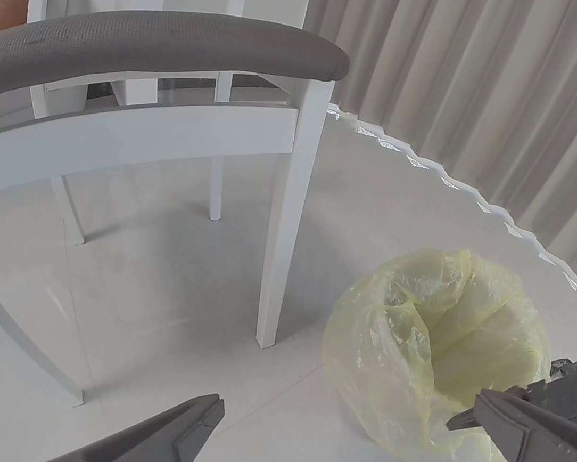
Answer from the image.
farthest of the spot at (263, 396) and the spot at (558, 106) - the spot at (558, 106)
the spot at (439, 171) observed depth - 51.3 inches
distance the spot at (176, 202) to the spot at (500, 44) - 58.1 inches
depth to the spot at (520, 352) - 9.4 inches
the spot at (500, 44) depth value - 35.3 inches
